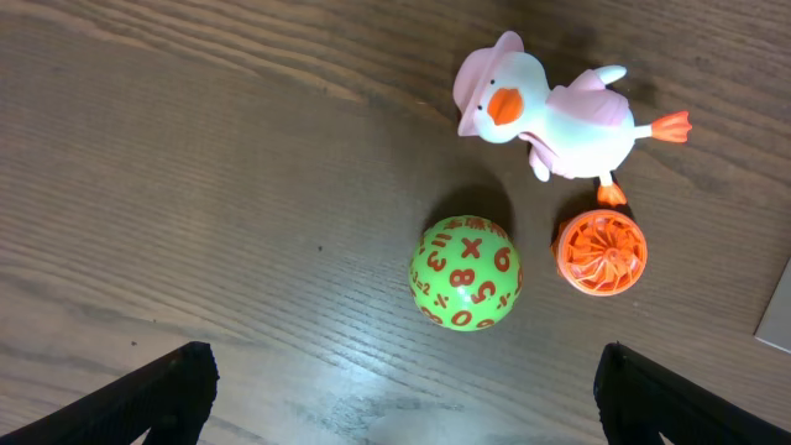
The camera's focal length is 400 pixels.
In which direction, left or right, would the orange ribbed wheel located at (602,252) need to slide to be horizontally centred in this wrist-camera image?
left
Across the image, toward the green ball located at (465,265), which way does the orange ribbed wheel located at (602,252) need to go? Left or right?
left
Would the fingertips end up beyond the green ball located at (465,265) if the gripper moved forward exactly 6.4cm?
no
